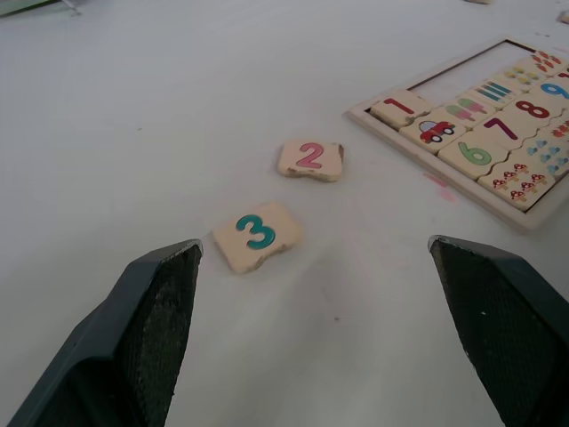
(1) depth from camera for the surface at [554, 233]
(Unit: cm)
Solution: Somewhere near 16.9cm.
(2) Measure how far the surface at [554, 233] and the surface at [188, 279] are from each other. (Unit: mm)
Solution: Estimated: 175mm.
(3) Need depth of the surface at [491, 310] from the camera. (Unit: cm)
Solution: Estimated at 7.5cm.
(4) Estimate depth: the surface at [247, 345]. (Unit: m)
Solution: About 0.131m from the camera.
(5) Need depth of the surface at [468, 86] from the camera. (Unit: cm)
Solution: 25.2cm, roughly.
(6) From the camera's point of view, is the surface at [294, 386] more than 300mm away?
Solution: No.
